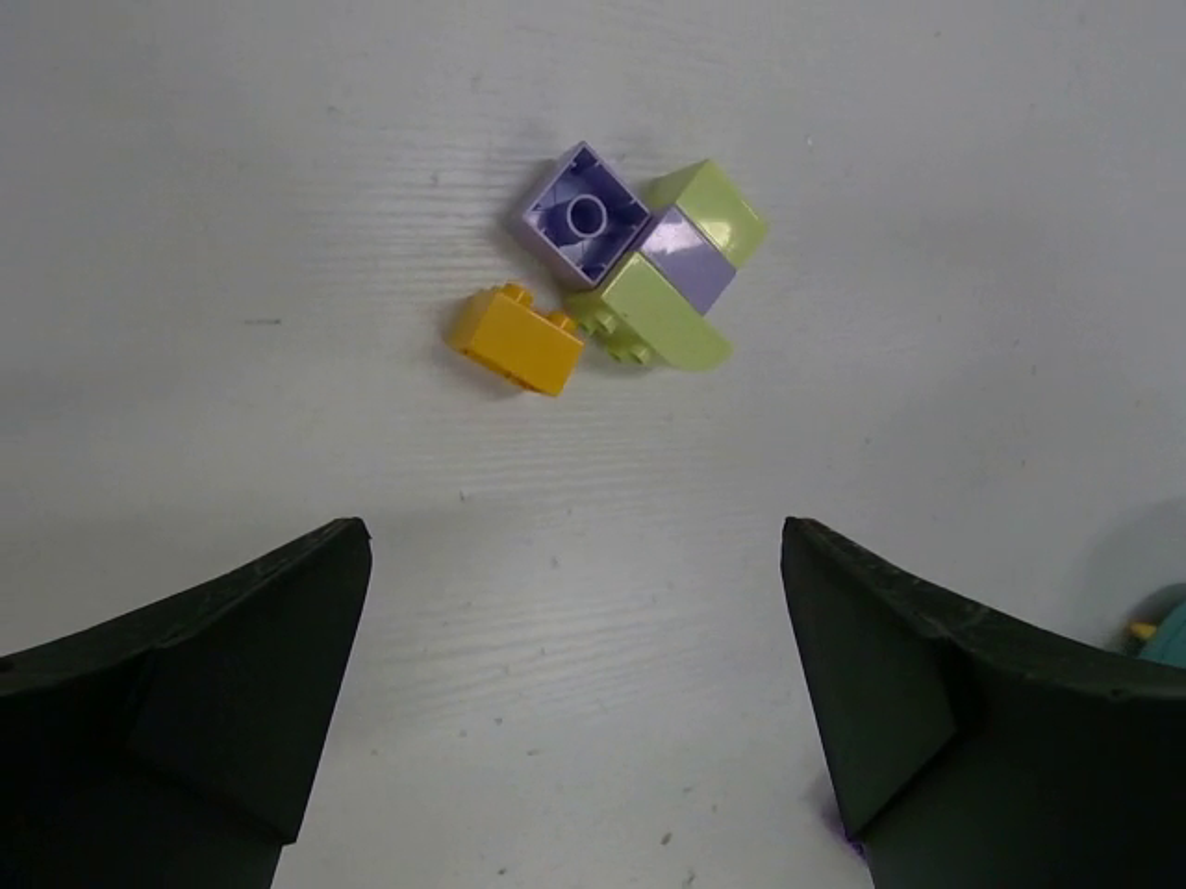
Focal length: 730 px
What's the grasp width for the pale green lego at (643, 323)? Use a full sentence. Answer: The width across the pale green lego at (643, 323) works out to 3.9 cm.
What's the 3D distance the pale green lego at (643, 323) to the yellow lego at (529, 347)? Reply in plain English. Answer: Straight-line distance, the pale green lego at (643, 323) to the yellow lego at (529, 347): 3.8 cm.
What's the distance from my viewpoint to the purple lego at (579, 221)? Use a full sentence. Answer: The camera is separated from the purple lego at (579, 221) by 22.8 cm.
